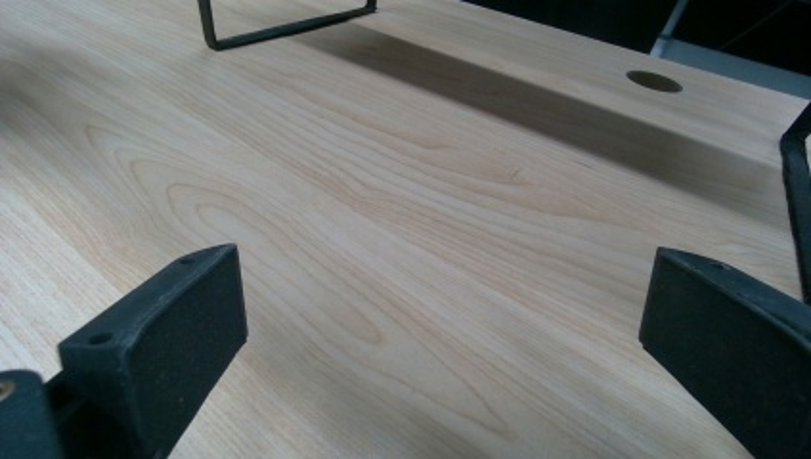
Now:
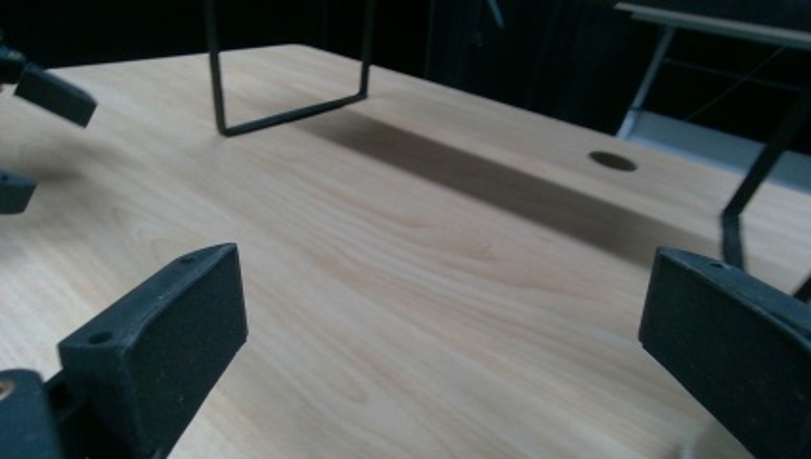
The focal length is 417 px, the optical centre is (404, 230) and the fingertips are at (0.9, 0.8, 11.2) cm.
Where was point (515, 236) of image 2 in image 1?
[547, 162]
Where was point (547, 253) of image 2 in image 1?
[584, 182]
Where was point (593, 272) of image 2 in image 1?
[637, 203]
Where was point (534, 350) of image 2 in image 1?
[573, 288]
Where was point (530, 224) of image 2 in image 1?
[564, 150]
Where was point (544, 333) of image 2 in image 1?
[586, 266]
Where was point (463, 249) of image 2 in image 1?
[489, 175]
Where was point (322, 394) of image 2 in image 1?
[330, 334]
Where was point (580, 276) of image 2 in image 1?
[622, 207]
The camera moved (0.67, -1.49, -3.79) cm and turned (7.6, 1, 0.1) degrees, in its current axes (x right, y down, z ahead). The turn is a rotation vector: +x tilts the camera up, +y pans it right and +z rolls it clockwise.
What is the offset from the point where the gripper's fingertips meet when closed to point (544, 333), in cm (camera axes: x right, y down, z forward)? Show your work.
In image 1: (586, 266)
Lens distortion: small
Corrected for the turn = (586, 266) rotated by (-7.6, -1, -0.1) degrees = (581, 322)
Disparity in x = 581 − 544 = 37 px
Pixels from centre = 581 − 404 = 177 px
Depth = (focal length × move right − pixels from centre × move ahead) / disparity = (417 × 0.67 − 177 × (-3.79)) / 37 = (279.39 − (-670.83)) / 37 = 950.22 / 37 = 25.7 cm
Right of the camera = (x − centre x) × depth / focal length = (544 − 404) × 25.7 / 417 = 8.6 cm
Down from the camera = (y − centre y) × depth / focal length = (333 − 230) × 25.7 / 417 = 6.3 cm
Offset = (right, down, depth) − fingertips = (8.6, 6.3, 25.7) − (0.9, 0.8, 11.2) = (7.7, 5.5, 14.5) cm
Between the fingers? no
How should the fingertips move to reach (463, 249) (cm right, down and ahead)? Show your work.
In image 1: (489, 175)
Lens distortion: small
Corrected for the turn = (489, 175) rotated by (-7.6, -1, -0.1) degrees = (481, 231)
Disparity in x = 481 − 463 = 18 px
Pixels from centre = 481 − 404 = 77 px
Depth = (focal length × move right − pixels from centre × move ahead) / disparity = (417 × 0.67 − 77 × (-3.79)) / 18 = (279.39 − (-291.83)) / 18 = 571.22 / 18 = 31.7 cm
Right of the camera = (x − centre x) × depth / focal length = (463 − 404) × 31.7 / 417 = 4.5 cm
Down from the camera = (y − centre y) × depth / focal length = (249 − 230) × 31.7 / 417 = 1.4 cm
Offset = (right, down, depth) − fingertips = (4.5, 1.4, 31.7) − (0.9, 0.8, 11.2) = (3.6, 0.6, 20.5) cm
Between the fingers? no
